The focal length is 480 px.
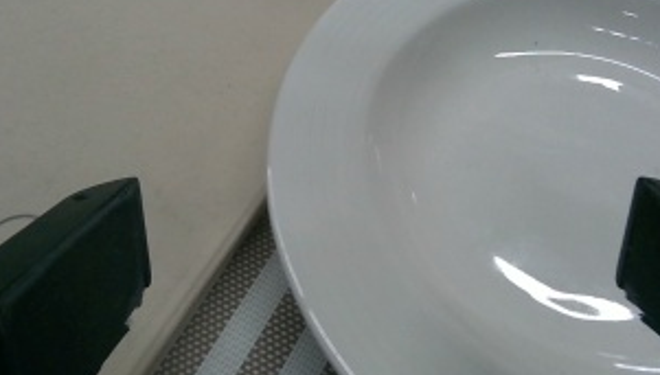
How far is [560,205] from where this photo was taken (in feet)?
0.52

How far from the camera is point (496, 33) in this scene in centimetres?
18.2

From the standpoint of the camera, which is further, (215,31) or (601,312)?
(215,31)

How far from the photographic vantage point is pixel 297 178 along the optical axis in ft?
0.47

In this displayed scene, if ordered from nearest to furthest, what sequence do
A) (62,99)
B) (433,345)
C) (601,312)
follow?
1. (433,345)
2. (601,312)
3. (62,99)

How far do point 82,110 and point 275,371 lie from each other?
0.421ft

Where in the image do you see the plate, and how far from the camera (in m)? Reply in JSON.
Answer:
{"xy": [555, 152], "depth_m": 0.167}

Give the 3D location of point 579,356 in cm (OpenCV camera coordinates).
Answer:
(7.2, 4.9, 13.8)

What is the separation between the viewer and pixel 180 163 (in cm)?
17.7

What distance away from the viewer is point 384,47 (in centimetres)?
16.6

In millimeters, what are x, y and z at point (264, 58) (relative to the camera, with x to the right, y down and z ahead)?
(-28, -55, 199)

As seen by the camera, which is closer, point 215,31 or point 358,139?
point 358,139

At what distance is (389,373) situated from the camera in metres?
0.12

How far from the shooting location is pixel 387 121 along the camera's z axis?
16.2 centimetres

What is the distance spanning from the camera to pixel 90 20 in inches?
8.44

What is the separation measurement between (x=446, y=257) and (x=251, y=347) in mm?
66

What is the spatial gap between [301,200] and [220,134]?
60 millimetres

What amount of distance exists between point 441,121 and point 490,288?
6.1cm
